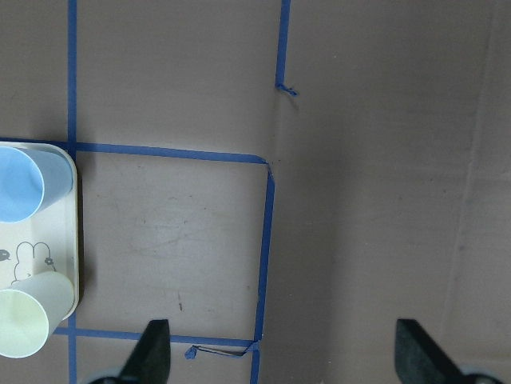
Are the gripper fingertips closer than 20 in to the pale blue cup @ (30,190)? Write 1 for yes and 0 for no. 1
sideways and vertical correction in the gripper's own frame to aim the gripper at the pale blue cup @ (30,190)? left: 11.2 in; up: 1.2 in
